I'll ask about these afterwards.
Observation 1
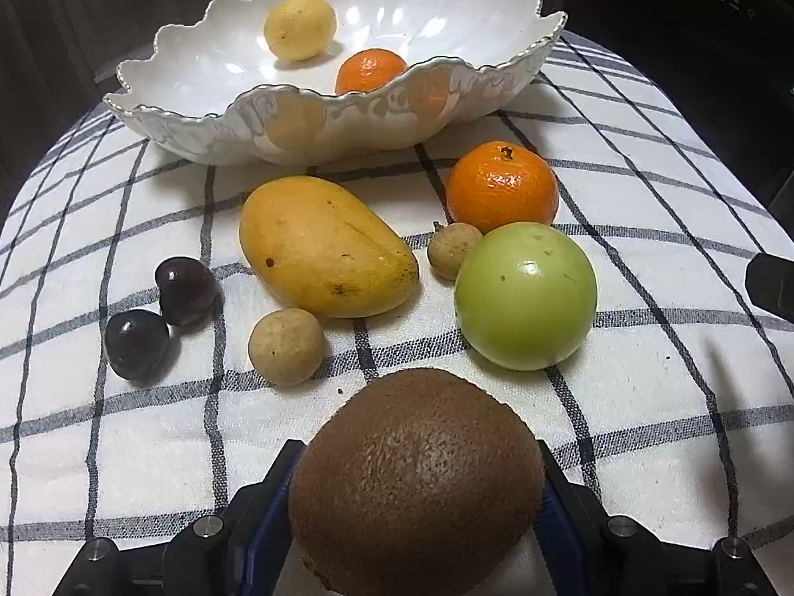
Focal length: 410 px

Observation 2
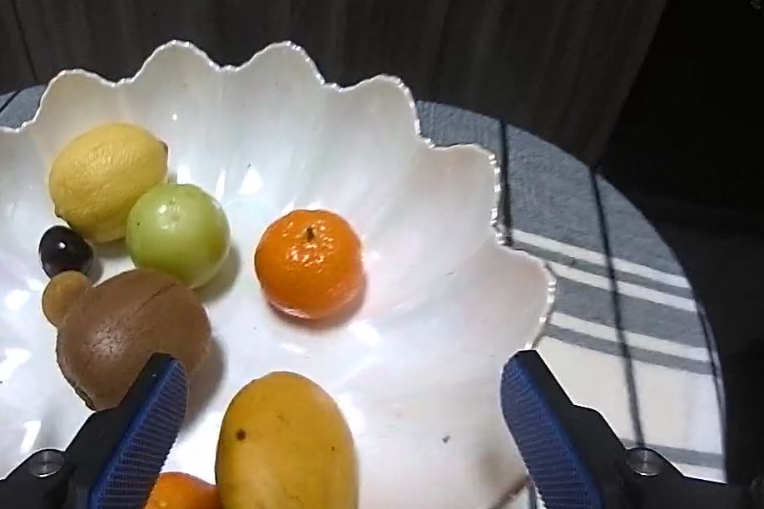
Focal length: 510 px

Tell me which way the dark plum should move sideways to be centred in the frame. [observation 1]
Right.
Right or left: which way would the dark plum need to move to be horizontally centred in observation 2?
Right.
